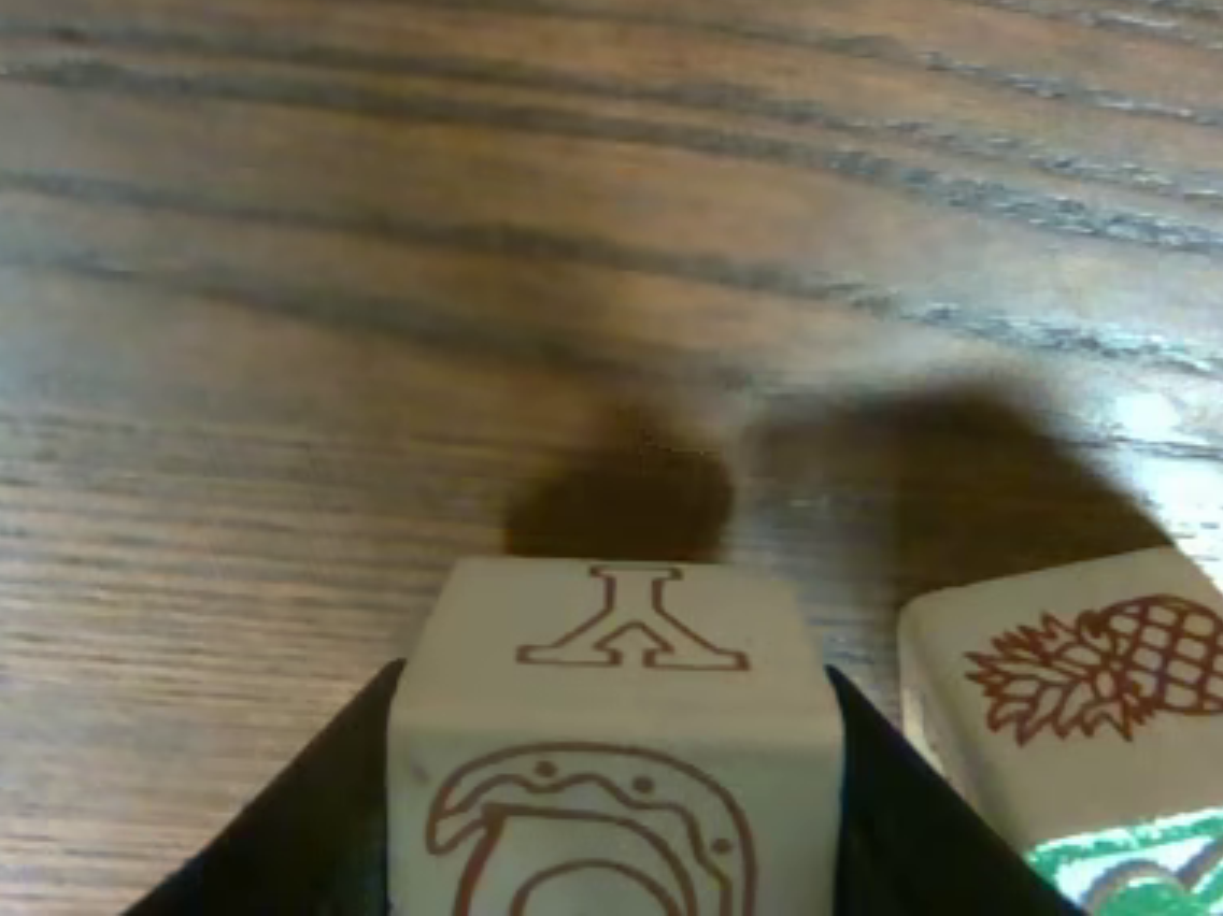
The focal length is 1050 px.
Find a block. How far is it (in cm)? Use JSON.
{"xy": [611, 724], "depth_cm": 7.3}
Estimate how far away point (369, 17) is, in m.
0.081
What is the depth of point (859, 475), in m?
0.101
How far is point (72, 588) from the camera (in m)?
0.101
